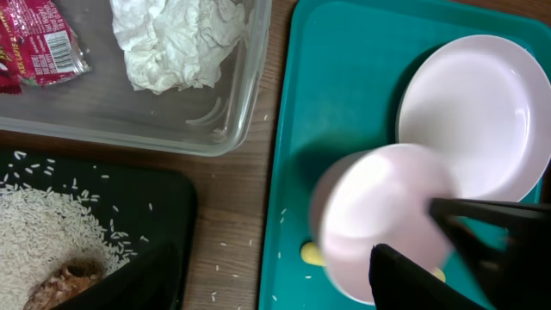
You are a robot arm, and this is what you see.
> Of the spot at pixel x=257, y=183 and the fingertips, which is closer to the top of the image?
the spot at pixel x=257, y=183
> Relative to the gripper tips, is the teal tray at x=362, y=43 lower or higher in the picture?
higher
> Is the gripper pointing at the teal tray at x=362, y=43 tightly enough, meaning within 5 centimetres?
nope
